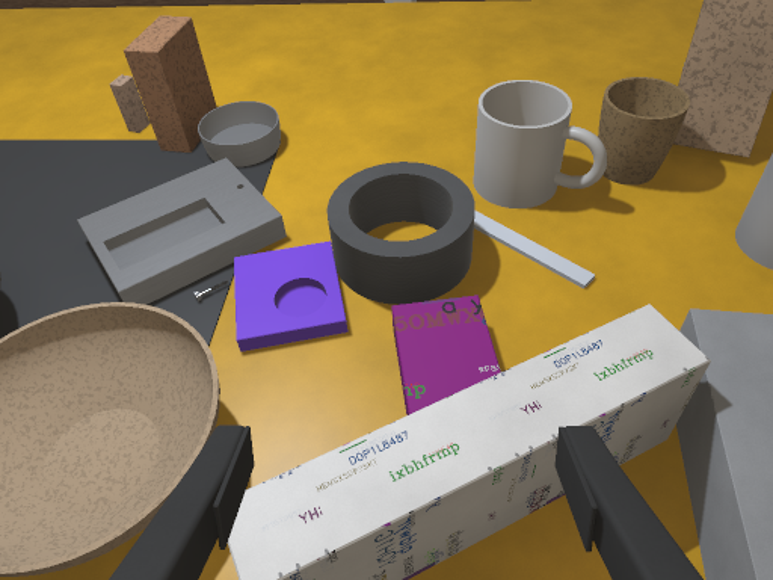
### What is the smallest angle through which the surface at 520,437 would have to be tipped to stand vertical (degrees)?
90

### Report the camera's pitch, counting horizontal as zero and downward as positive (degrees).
47

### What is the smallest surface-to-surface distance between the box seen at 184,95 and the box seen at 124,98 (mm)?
35

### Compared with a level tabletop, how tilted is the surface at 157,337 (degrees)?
56

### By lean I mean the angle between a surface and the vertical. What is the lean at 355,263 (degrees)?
0

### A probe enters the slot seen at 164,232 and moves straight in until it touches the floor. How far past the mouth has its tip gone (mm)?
10

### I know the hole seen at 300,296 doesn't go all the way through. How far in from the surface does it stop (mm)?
8

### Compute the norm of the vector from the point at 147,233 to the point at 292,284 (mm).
134

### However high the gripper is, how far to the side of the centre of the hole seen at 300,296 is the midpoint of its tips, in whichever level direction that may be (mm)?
219

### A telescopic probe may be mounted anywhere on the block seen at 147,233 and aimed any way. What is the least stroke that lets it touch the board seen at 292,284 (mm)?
7

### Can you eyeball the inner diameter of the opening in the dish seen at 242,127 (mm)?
73

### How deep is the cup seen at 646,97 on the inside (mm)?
61

